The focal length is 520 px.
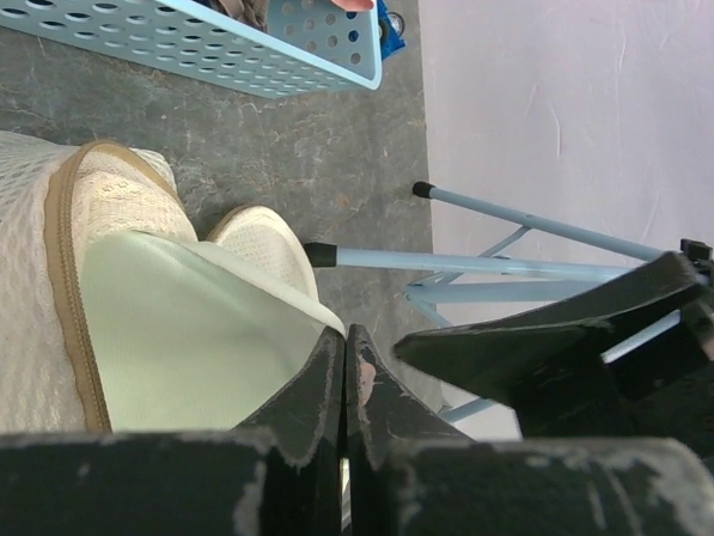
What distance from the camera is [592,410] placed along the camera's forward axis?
21.4 centimetres

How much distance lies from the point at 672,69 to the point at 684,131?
74 mm

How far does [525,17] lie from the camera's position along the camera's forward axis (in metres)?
0.681

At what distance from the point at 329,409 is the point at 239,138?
11.26 inches

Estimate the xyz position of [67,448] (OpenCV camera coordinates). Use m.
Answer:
(-0.019, 0.012, 0.033)

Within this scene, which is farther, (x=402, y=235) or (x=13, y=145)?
(x=402, y=235)

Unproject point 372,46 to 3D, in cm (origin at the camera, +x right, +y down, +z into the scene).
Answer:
(1.0, -14.4, 33.7)

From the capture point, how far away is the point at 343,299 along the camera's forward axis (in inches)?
18.31

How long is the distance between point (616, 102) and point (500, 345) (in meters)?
0.556

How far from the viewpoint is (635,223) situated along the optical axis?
0.638 meters

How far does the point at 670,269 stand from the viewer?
0.202 metres

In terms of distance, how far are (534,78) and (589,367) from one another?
55.9 cm

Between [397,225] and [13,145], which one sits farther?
[397,225]

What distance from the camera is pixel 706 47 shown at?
0.600 metres

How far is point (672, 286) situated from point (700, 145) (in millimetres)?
519

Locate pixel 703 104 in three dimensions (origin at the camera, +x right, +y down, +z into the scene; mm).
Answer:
(404, -190, 603)

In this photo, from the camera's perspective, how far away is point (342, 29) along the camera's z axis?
1.123 feet

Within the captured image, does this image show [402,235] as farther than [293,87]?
Yes

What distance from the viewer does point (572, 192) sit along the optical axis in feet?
2.189

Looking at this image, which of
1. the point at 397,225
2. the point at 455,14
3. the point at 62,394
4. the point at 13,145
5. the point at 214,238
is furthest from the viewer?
the point at 455,14

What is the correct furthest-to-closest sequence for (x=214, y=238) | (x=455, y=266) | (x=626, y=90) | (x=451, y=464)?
(x=626, y=90)
(x=455, y=266)
(x=214, y=238)
(x=451, y=464)

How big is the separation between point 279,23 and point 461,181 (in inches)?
16.40

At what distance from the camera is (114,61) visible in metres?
0.256
